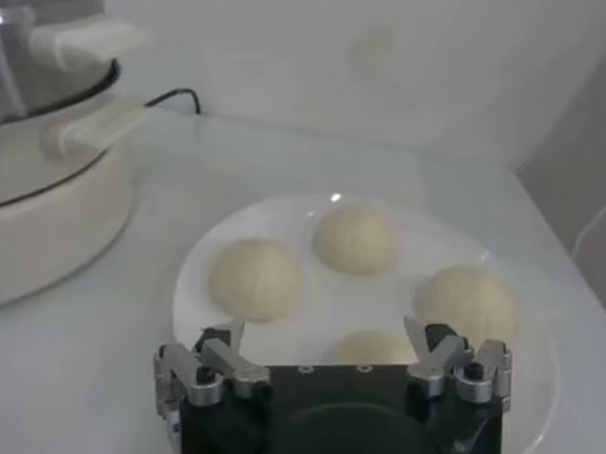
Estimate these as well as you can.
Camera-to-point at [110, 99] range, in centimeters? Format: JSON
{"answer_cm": 33.2}

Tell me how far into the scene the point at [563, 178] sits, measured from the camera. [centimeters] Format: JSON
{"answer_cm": 65.1}

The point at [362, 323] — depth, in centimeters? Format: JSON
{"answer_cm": 34.7}

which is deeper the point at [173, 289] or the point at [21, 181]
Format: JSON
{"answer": "point at [173, 289]"}

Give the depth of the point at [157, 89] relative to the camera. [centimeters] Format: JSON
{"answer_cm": 64.5}

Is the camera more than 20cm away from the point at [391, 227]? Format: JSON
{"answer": true}

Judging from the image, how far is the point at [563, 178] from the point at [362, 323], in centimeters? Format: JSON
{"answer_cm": 50.5}

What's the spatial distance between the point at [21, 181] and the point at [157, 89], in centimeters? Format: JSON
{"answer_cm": 41.3}

